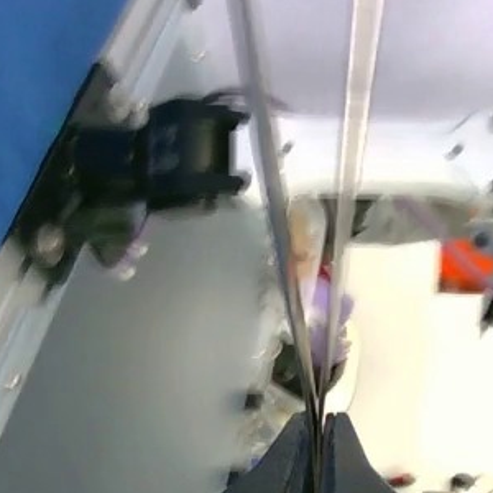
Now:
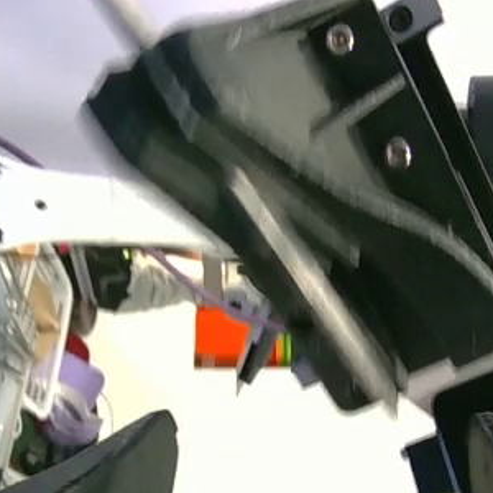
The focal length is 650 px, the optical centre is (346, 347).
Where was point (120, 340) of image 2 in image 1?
[366, 268]
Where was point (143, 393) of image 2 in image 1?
[390, 318]
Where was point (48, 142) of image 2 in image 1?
[302, 82]
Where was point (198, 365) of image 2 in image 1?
[441, 291]
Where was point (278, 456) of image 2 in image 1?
out of view
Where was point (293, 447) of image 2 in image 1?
out of view
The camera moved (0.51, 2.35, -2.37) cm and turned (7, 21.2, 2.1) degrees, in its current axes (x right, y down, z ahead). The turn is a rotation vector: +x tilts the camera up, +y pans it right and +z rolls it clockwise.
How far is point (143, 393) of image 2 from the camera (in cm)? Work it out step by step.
Match in image 1: (390, 318)
Lens distortion: small
Without the rotation = (390, 318) rotated by (-7, -21.2, -2.1) degrees = (143, 402)
Disparity in y = 402 − 393 = 9 px, too small to triangulate
Depth by eye ≈ 277.9 cm
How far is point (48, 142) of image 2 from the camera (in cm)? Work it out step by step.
Match in image 1: (302, 82)
Lens distortion: small
Without the rotation = (302, 82) rotated by (-7, -21.2, -2.1) degrees = (40, 156)
Disparity in y = 156 − 142 = 14 px
Pixels from centre = 156 − 347 = -191 px
Depth = (focal length × move down − pixels from centre × move ahead) ÷ disparity = (650 × 2.35 − (-191) × (-2.37)) ÷ 14 = (1527.5 − 452.67) ÷ 14 = 1074.83 ÷ 14 = 76.8 cm
